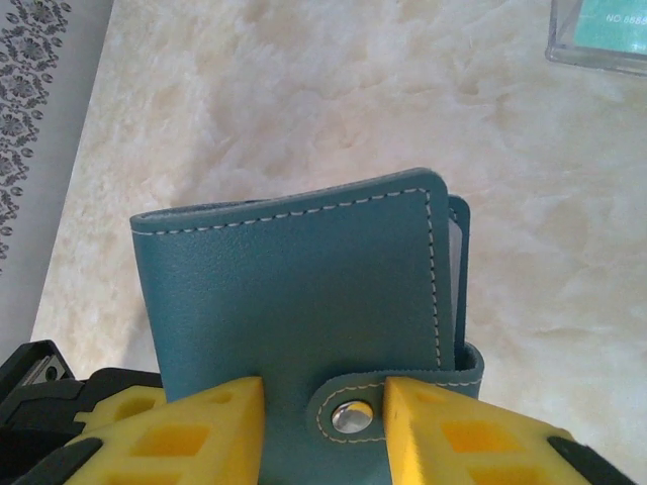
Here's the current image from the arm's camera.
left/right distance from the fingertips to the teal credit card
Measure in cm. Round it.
Right: 13 cm.
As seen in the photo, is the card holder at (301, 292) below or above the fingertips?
Above.
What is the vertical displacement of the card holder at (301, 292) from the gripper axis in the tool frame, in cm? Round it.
Up: 3 cm.
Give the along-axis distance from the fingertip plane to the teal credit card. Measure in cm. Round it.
Approximately 14 cm.
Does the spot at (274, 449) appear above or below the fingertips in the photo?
Below.
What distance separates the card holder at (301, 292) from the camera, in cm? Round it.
Approximately 8 cm.
